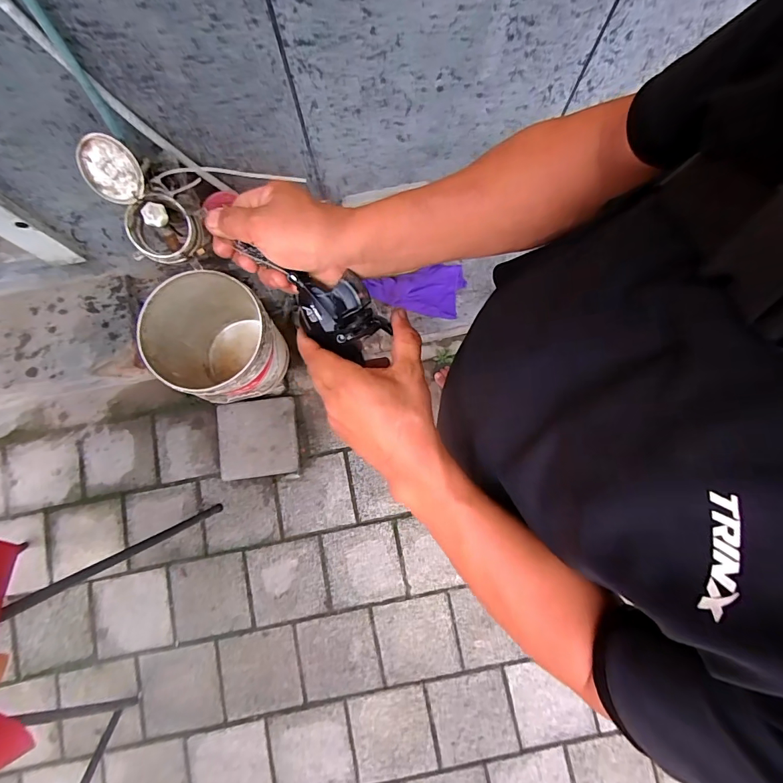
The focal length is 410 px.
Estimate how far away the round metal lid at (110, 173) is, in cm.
75.2
